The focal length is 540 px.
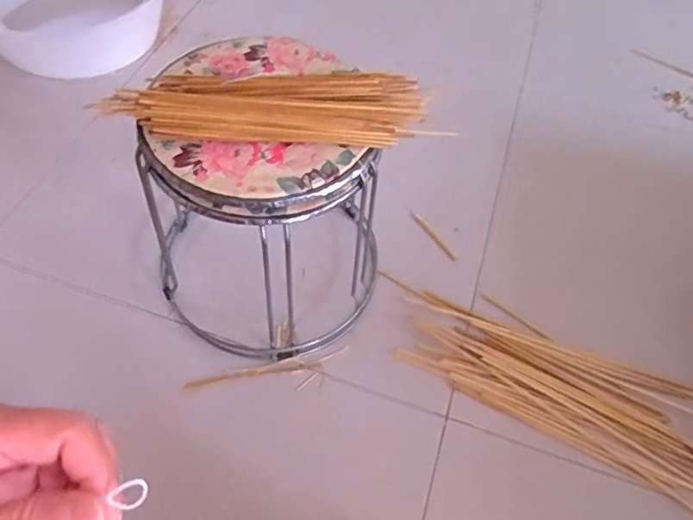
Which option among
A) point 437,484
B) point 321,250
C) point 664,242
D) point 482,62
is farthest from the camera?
point 482,62

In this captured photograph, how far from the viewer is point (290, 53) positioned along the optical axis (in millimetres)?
699

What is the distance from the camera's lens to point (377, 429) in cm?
78.4

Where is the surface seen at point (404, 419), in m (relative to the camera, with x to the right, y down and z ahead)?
(0.086, 0.235, 0.793)

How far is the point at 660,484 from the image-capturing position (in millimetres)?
764

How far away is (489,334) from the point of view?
86.4cm

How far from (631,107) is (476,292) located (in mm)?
675

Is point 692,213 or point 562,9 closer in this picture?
point 692,213

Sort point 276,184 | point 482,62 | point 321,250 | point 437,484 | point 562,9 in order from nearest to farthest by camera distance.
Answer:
point 276,184 → point 437,484 → point 321,250 → point 482,62 → point 562,9

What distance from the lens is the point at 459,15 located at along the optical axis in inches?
52.57

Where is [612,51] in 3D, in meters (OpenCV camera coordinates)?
(0.665, -0.523, 1.348)

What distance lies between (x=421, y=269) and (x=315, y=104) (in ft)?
1.295

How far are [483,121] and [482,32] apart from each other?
305 millimetres

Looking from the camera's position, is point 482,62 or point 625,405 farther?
point 482,62

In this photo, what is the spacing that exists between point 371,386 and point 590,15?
1.209 meters

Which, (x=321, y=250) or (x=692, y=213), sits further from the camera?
(x=692, y=213)

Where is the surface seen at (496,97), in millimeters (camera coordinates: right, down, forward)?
(333, -362, 1200)

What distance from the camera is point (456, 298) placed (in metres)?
0.897

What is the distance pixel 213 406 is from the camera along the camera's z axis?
0.772 metres

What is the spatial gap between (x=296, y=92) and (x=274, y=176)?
0.106 m

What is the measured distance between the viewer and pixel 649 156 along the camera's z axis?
3.776 ft

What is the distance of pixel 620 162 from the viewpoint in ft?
3.750

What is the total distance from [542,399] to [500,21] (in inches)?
38.64
